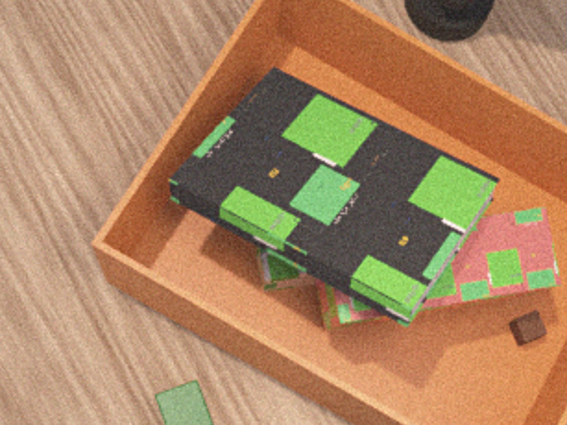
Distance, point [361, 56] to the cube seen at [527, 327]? Roughly 29.6 centimetres
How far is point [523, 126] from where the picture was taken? Roughly 89.2 centimetres
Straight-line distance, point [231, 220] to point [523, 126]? Roughly 28.7 centimetres
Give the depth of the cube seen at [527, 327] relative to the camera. Roughly 90.1 centimetres
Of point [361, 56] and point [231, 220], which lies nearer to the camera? Point [231, 220]
